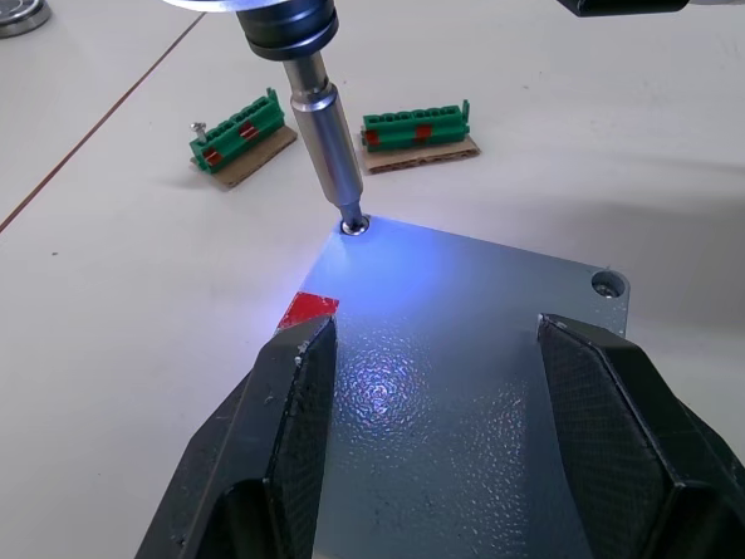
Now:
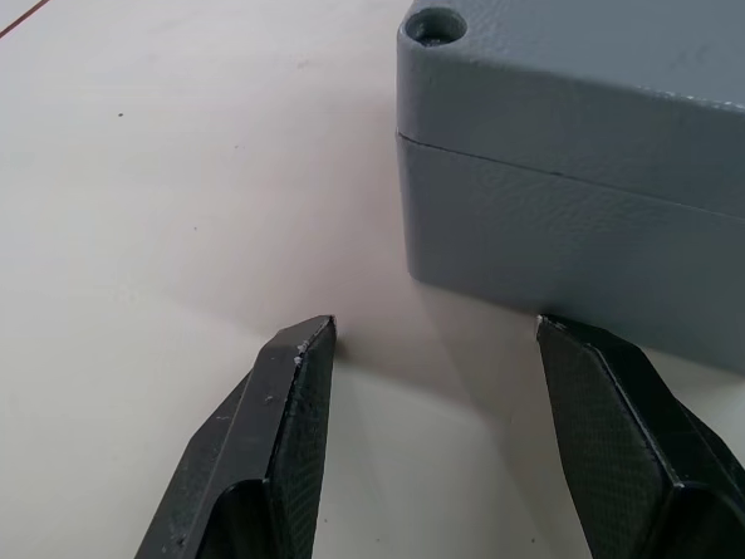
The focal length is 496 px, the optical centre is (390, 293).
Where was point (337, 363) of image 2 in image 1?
on the gripper
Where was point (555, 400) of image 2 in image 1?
on the gripper
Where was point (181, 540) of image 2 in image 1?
on the gripper
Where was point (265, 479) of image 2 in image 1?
on the gripper
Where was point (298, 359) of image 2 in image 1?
on the gripper
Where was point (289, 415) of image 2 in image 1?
on the gripper
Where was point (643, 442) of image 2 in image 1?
on the gripper
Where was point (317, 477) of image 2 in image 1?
on the gripper
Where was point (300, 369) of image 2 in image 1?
on the gripper
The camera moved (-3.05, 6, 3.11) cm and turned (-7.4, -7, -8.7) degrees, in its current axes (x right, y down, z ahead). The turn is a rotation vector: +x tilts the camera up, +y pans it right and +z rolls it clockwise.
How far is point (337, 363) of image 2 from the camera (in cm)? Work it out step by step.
In image 1: it moves with the camera, so can't triangulate
Depth by eye ≈ 9.4 cm
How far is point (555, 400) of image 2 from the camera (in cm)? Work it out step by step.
In image 1: it moves with the camera, so can't triangulate
Depth by eye ≈ 8.1 cm
